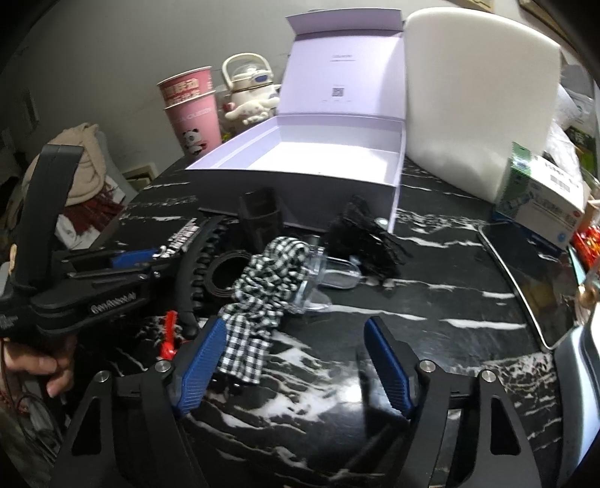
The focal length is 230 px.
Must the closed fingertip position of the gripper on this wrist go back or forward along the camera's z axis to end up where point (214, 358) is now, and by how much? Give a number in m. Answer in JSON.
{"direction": "back", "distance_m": 0.035}

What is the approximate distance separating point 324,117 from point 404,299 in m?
0.315

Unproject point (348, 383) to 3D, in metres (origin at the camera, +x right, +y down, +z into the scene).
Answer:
(0.031, 0.075, 0.119)

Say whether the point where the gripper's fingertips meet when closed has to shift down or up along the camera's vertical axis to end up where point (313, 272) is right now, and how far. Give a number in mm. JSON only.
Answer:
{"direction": "up", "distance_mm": 26}

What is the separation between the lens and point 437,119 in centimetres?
22.9

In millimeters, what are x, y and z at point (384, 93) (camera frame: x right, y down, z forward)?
(141, -258, 280)

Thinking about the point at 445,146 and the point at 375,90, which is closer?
the point at 445,146

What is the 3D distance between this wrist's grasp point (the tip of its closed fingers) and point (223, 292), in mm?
54

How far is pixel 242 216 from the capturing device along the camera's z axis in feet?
0.580

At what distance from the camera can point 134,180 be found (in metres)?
0.865

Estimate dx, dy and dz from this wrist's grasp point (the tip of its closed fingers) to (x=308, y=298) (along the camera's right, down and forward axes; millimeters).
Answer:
(7, -9, 22)

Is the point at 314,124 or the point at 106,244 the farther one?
the point at 314,124

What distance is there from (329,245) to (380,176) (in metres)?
0.156

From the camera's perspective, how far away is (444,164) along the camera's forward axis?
0.803ft

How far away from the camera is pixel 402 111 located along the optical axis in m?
0.275

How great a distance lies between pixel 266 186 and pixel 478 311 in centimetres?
20.8

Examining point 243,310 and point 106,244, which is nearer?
point 243,310

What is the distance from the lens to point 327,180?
17.1 cm

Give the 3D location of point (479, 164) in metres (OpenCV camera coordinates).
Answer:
(0.230, -0.114, 0.204)

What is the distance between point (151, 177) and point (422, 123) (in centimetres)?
104.4

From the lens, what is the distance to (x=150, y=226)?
0.882 feet

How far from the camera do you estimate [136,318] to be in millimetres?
168

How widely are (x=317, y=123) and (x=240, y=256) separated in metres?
0.294

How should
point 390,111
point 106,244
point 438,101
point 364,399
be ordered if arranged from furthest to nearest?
point 390,111 → point 106,244 → point 438,101 → point 364,399

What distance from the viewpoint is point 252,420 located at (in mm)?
109

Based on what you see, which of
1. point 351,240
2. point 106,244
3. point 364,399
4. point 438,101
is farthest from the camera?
point 106,244

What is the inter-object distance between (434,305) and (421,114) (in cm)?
27.2
